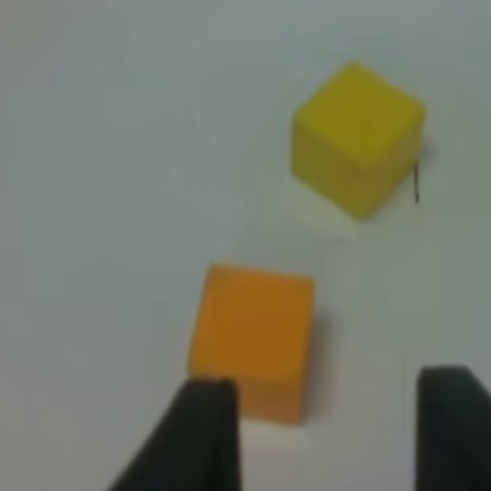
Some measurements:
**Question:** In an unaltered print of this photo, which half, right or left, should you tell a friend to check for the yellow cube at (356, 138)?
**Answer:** right

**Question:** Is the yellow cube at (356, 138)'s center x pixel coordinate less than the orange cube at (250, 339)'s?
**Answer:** no

